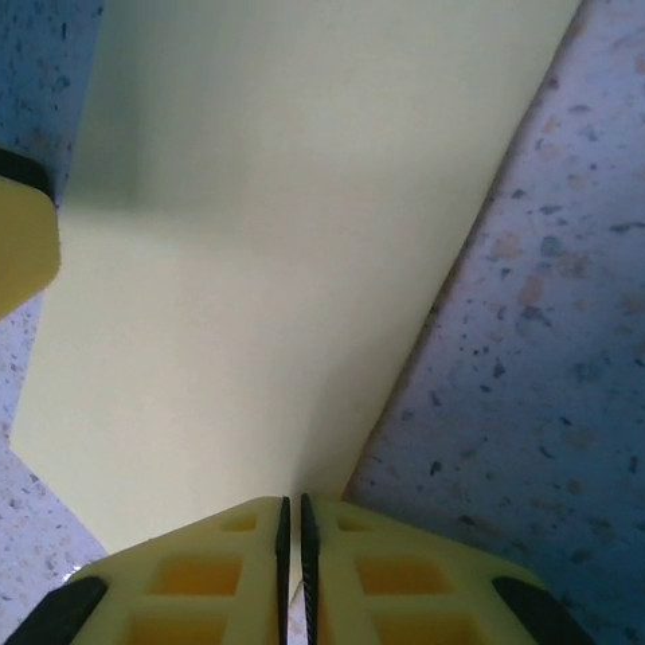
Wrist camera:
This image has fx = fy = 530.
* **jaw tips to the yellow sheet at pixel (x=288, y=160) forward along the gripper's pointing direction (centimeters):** 3.0
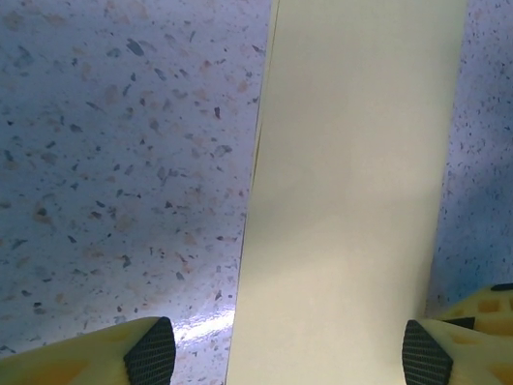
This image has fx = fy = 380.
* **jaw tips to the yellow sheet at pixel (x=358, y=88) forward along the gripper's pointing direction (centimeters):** 8.6
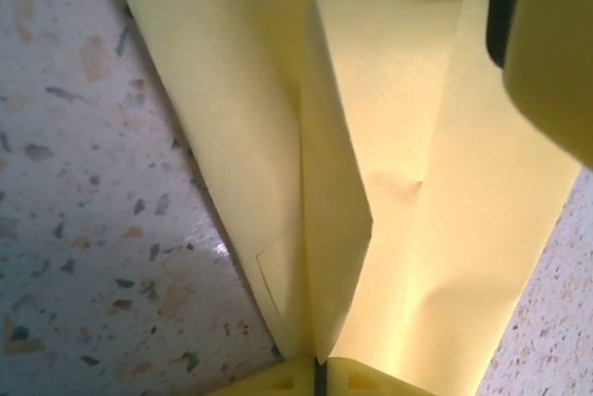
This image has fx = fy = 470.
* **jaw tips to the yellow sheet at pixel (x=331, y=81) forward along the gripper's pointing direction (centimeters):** 1.3
